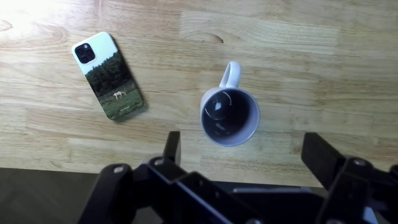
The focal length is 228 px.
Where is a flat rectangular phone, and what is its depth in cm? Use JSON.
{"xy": [108, 76], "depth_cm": 41.4}
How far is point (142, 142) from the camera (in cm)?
45.1
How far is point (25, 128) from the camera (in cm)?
43.3
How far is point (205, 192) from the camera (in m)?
0.086
